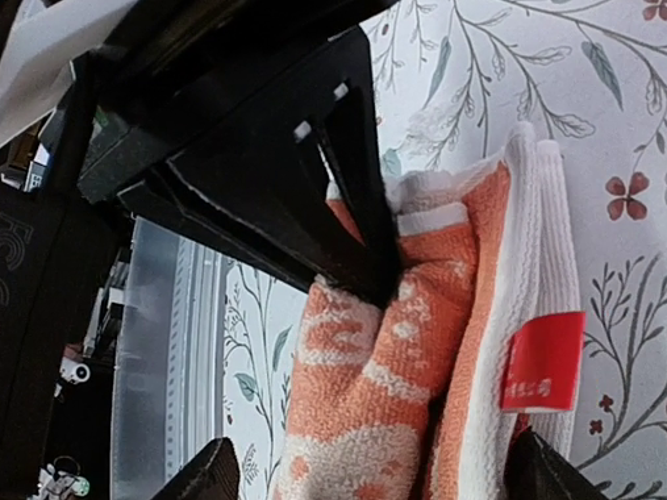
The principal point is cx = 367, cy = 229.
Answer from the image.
Roughly where is the red tag relative to the camera, in inches? Use x right, y down, z forward for the axes and give x, y, z.
(1.4, 1.1, 3.3)

